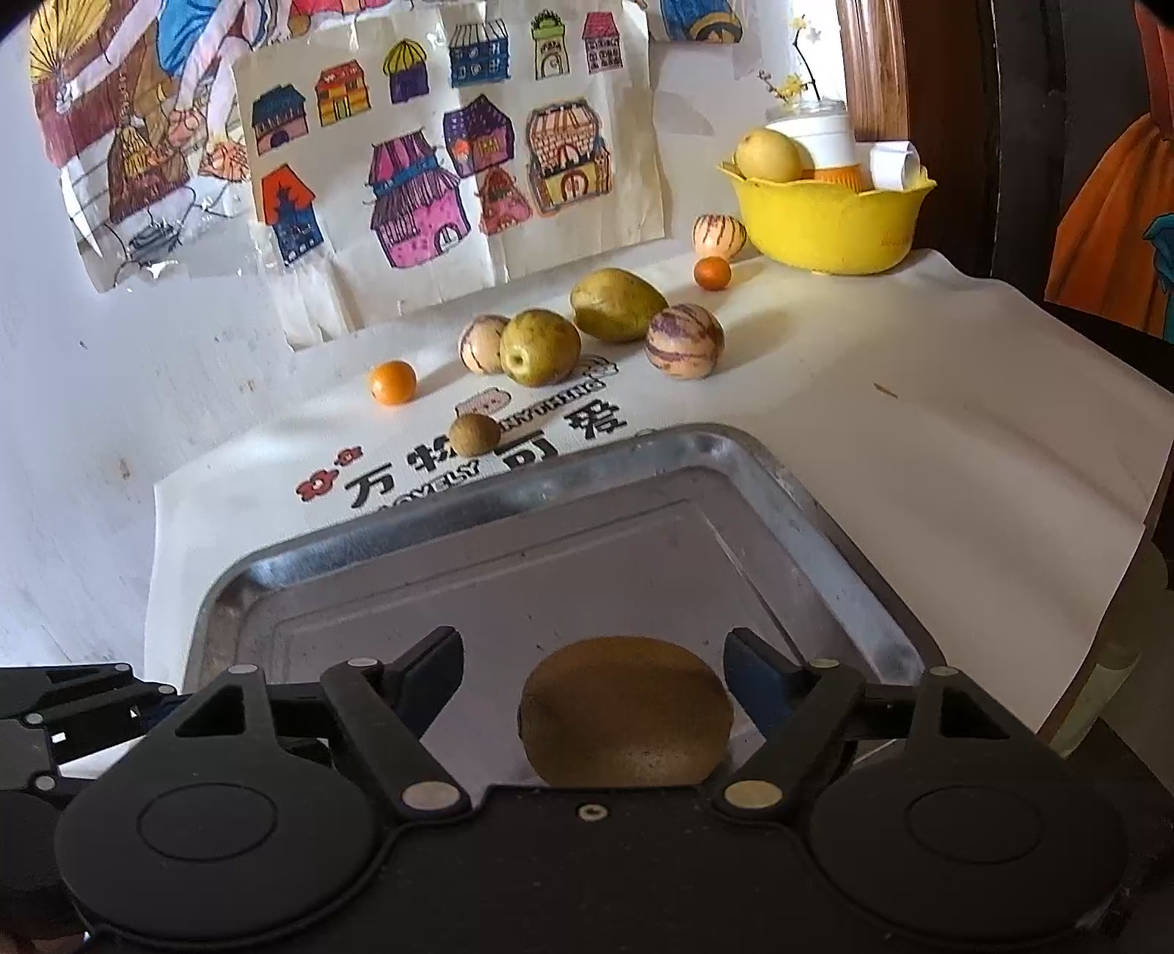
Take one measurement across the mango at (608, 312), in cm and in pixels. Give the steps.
True size: about 5.7 cm
Endpoints: (591, 337), (636, 274)
Apparent size = sqrt((636 - 591)^2 + (337 - 274)^2) = 77 px
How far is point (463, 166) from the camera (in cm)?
37.7
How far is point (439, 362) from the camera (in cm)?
42.8
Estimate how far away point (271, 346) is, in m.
0.390
